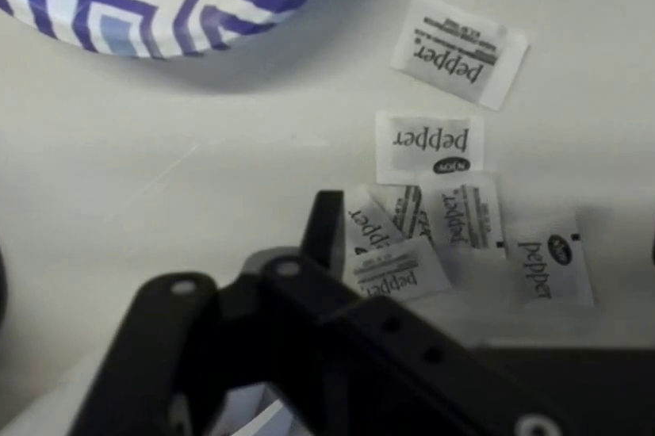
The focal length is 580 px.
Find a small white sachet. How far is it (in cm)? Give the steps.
Position in the image: (461, 52)
Opposite edges: (403, 29), (515, 75)
Apparent size = √((515 − 403)² + (75 − 29)²) = 121 px
Physical size ≈ 3.8 cm
Depth = focal length × physical size ÷ apparent size = 580 × 3.8 ÷ 121 = 18.2 cm
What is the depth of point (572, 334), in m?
0.22
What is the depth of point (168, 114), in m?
0.21
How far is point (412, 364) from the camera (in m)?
0.08
